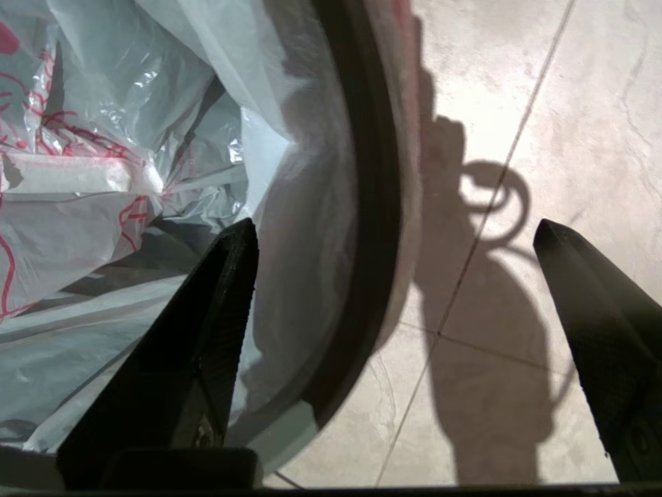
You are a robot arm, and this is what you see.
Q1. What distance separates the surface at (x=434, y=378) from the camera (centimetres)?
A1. 44.7 centimetres

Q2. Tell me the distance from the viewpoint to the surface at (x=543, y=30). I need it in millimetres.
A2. 331 millimetres

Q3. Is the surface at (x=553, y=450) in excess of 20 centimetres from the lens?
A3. yes

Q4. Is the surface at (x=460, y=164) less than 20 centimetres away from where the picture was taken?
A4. no

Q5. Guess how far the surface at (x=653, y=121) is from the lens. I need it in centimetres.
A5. 33.3 centimetres

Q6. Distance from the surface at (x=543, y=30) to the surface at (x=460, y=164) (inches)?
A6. 4.7 inches

